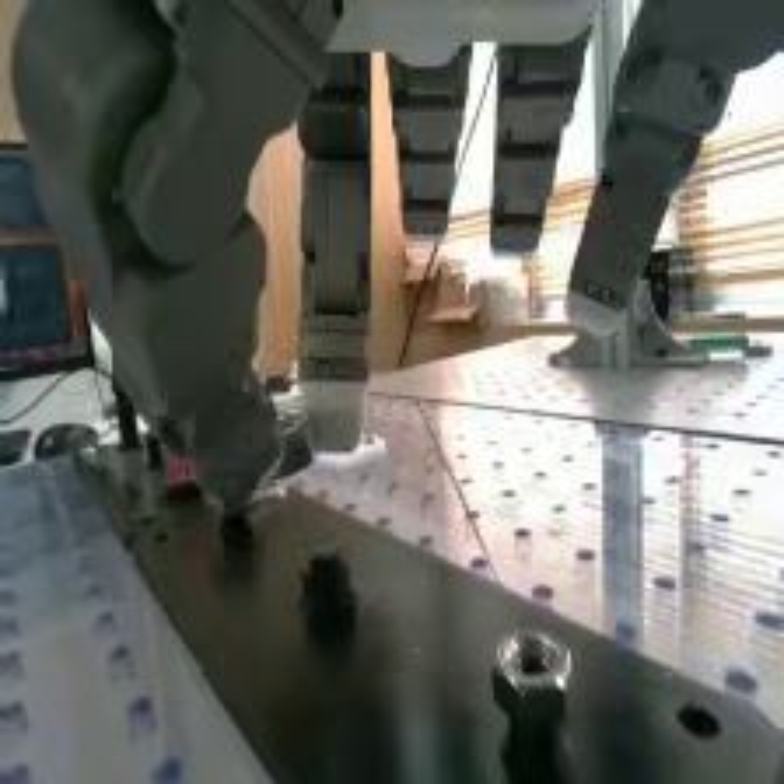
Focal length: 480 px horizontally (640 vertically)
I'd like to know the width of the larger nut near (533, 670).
0.5 inches
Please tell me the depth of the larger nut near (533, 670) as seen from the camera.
3.4 inches
